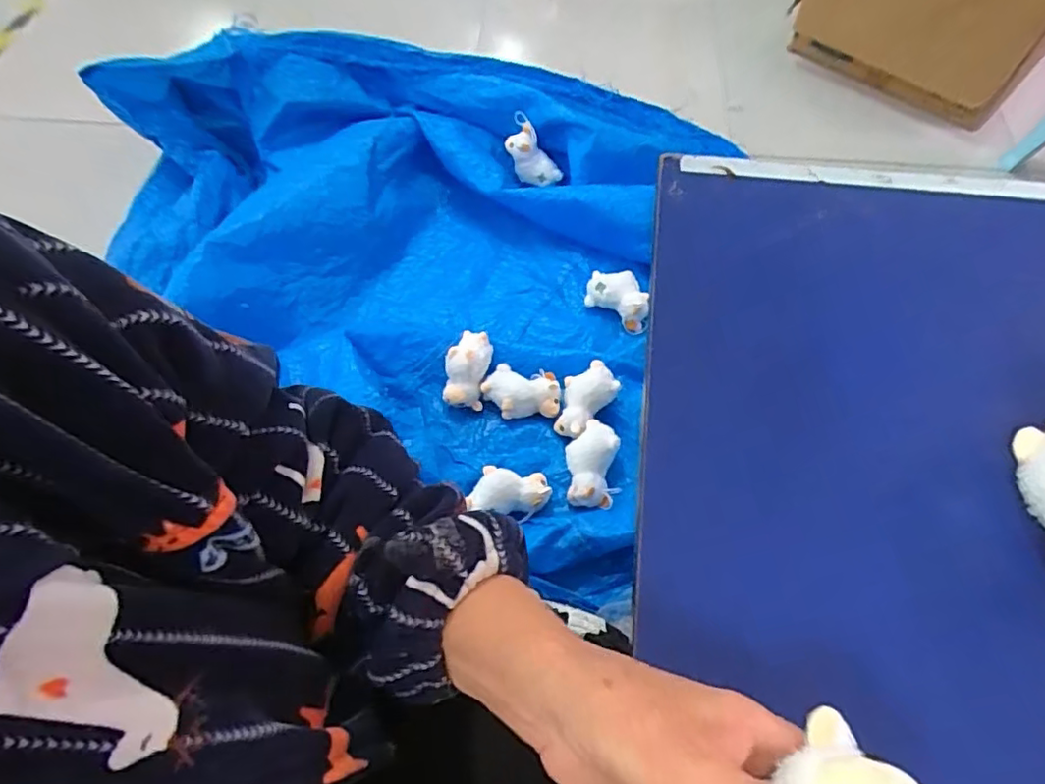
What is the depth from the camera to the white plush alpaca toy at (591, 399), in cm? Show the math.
Edge pixels: (610, 370), (553, 428)
Actual size parallel to the image plane ≈ 12.8 cm
Size in the image = sqrt((610 - 553)^2 + (428 - 370)^2) = 81 px
Focal length ≈ 590 px
Distance = focal length * actual size / size in the image = 590 * 12.8 / 81 = 93.2 cm
